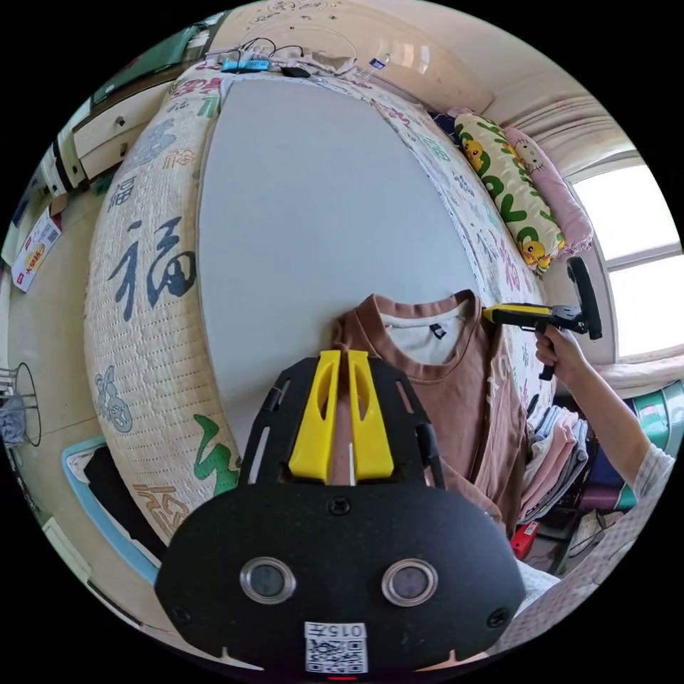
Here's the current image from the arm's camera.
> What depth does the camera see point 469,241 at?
About 31.0 centimeters
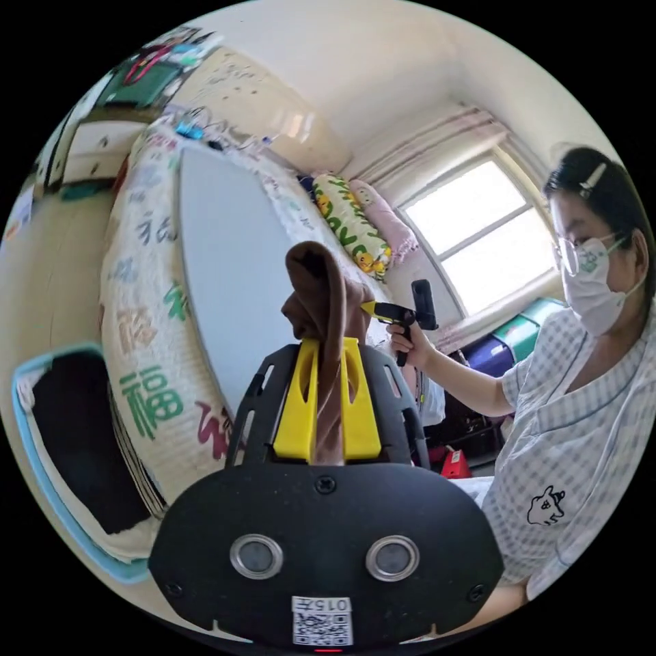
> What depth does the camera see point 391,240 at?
About 114.1 centimeters
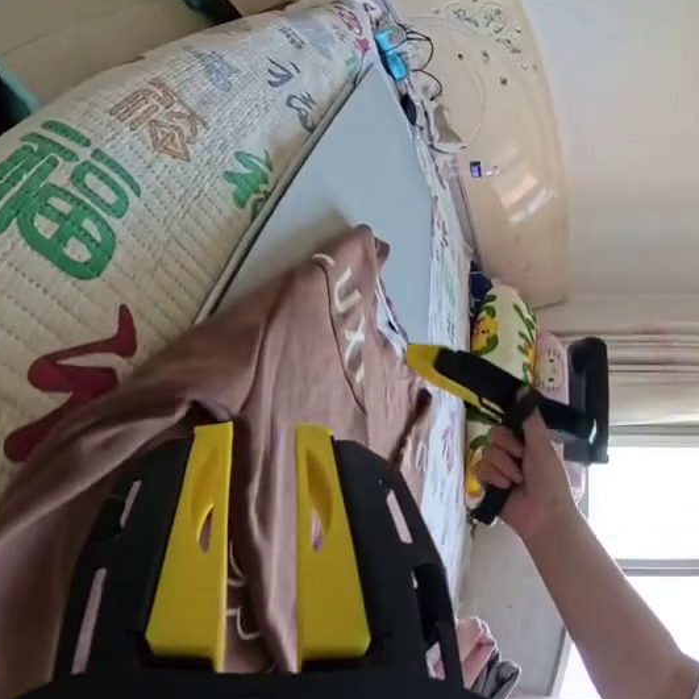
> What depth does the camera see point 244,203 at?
About 25.0 centimeters
